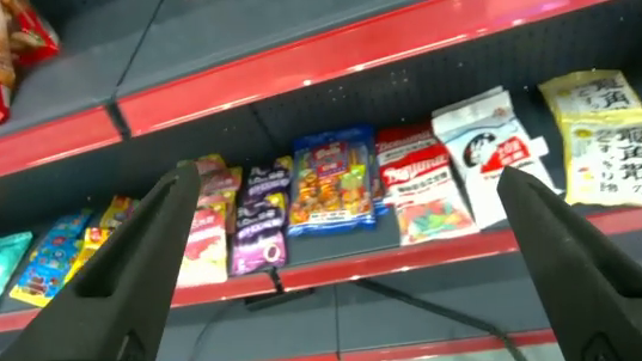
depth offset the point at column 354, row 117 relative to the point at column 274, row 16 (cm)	40
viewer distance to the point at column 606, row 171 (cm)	59
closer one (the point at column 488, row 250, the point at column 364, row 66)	point at column 364, row 66
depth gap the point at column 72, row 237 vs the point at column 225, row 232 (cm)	16
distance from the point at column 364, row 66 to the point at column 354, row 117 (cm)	44
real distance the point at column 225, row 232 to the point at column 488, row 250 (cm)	47
